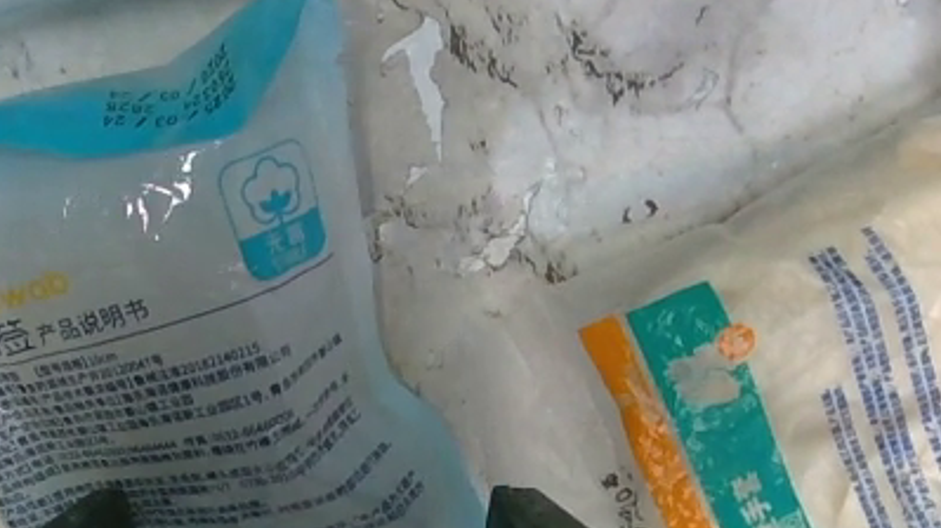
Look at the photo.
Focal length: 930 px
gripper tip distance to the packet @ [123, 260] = 5.1 cm
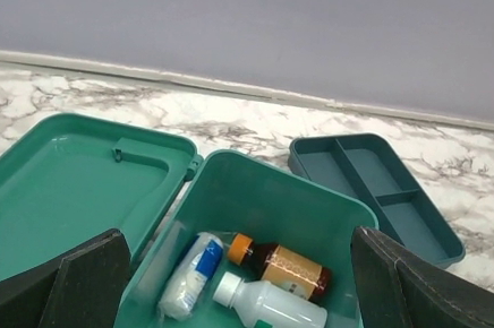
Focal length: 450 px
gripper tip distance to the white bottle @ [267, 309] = 25.2 cm
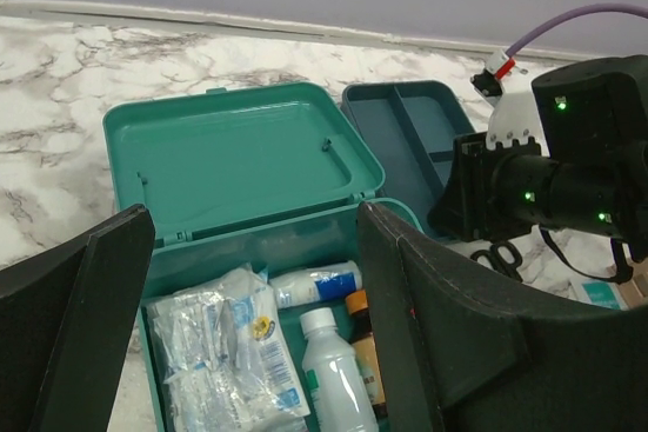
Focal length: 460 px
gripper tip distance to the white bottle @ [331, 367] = 26.3 cm
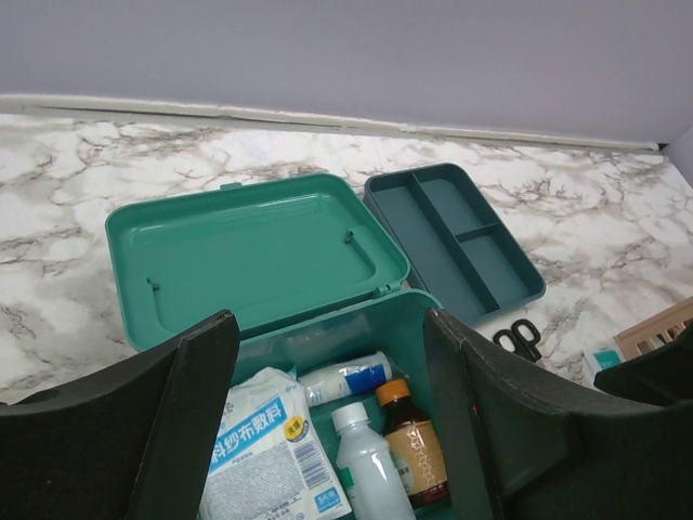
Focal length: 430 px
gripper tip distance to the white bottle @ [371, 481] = 22.6 cm
